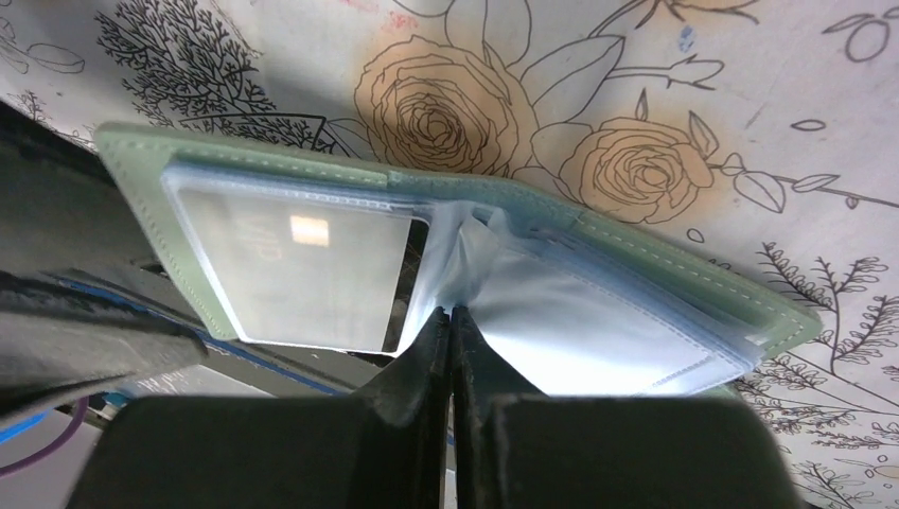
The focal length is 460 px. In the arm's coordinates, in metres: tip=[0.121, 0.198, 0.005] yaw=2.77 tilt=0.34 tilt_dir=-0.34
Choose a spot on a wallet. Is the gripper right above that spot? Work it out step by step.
Wallet: at (316, 246)
Going straight down, the gripper lands at: (455, 307)
Gap right in the image ≈ -0.030 m
Gap up in the image ≈ 0.041 m
Image right, in the arm's axes = (cos(yaw), sin(yaw)) = (cos(2.77), sin(2.77)) = (-0.932, 0.363)
Image up, in the arm's axes = (-sin(yaw), cos(yaw)) = (-0.363, -0.932)
Move = gap right × image right + gap up × image up = -0.030 × (-0.932, 0.363) + 0.041 × (-0.363, -0.932) = (0.013, -0.049) m
Goal = tip + move = (0.121, 0.198) + (0.013, -0.049) = (0.134, 0.149) m
Distance to move = √(0.013² + (-0.049)²) = 0.051 m
Lined up (within 0.02 m)? 0.051 ≥ 0.02, so no
